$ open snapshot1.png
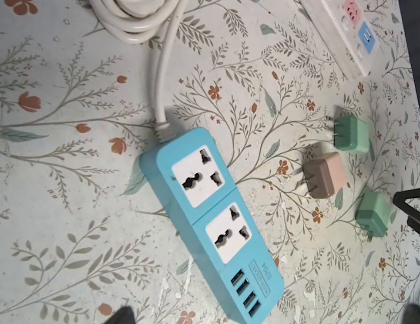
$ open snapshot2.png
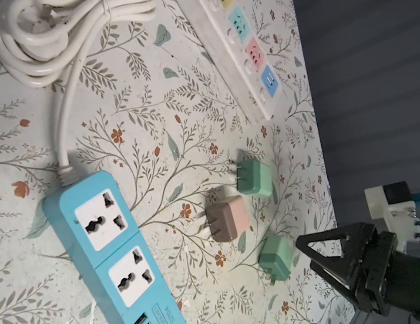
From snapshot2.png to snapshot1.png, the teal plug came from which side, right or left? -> Left.
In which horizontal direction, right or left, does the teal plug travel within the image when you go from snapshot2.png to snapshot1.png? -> Right.
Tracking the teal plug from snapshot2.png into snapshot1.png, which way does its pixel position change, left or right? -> Right.
